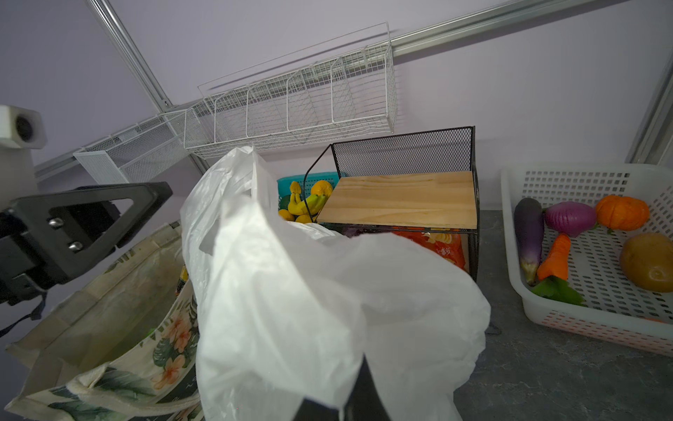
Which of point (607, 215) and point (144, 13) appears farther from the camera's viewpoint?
point (144, 13)

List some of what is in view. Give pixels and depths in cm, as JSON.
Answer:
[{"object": "cream canvas tote", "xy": [109, 328], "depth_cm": 38.6}]

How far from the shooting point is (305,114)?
652mm

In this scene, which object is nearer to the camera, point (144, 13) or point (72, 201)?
point (72, 201)

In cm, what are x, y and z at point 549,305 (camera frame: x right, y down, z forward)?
(27.2, 12.5, 30.7)

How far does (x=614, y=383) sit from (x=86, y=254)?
616 mm

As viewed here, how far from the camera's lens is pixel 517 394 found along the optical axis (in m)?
0.331

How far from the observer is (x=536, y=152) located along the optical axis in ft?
1.761

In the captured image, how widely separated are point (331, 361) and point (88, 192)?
24.3 centimetres

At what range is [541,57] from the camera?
44.0 centimetres

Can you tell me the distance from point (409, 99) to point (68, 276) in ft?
1.976

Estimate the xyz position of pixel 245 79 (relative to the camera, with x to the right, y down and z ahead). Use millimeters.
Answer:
(-257, -314, 639)

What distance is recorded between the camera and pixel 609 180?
1.567 feet

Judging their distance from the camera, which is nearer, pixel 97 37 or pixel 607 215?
pixel 607 215

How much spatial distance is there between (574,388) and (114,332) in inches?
27.58

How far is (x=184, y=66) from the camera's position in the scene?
0.679m

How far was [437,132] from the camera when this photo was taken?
1.489 ft

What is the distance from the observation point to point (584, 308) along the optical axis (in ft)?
0.963
